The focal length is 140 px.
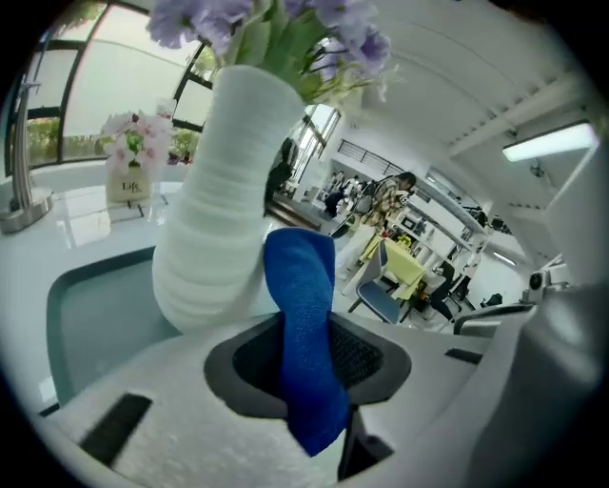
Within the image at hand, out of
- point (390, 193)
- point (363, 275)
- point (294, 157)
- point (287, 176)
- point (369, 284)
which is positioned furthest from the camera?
point (294, 157)

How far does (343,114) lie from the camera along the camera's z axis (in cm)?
560.7

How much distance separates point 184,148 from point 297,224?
105.86 inches

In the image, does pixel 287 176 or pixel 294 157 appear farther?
pixel 294 157

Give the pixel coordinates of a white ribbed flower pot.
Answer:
(215,191)

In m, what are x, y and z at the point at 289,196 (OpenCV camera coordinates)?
(-0.394, -1.213, 3.747)

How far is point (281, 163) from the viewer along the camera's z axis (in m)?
2.53

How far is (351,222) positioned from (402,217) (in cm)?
122.9

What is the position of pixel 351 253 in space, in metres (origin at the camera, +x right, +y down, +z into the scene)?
(0.620, 0.145, 1.837)

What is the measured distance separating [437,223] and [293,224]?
2.60m

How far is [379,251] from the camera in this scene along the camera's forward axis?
93.3 cm

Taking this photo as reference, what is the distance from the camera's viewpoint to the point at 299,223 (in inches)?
111.64

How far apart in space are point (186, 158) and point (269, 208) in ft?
6.21

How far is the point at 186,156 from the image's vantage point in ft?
6.45

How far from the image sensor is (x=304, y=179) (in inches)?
134.14

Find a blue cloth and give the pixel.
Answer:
(304, 324)

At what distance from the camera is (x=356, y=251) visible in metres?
1.81

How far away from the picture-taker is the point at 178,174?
184.6 cm

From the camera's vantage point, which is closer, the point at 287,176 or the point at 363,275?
the point at 363,275
